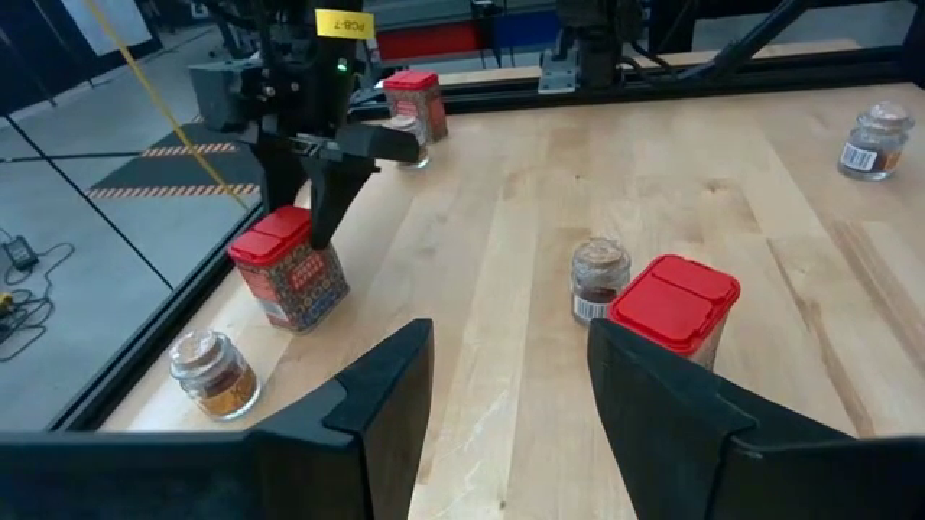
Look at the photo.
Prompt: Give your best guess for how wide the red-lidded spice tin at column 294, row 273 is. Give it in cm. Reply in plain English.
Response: The real width of the red-lidded spice tin at column 294, row 273 is roughly 6.8 centimetres.

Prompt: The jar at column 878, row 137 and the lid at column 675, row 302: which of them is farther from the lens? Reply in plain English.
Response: Ranking the jar at column 878, row 137 and the lid at column 675, row 302 by depth, the farther comes out as the jar.

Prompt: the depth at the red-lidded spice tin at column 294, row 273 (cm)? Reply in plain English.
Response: Along the camera's viewing axis, the red-lidded spice tin at column 294, row 273 is 35.6 centimetres out.

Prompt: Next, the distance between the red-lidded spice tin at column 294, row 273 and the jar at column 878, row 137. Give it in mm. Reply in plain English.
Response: In the real scene, the red-lidded spice tin at column 294, row 273 and the jar at column 878, row 137 are separated by 504 millimetres, point to point.

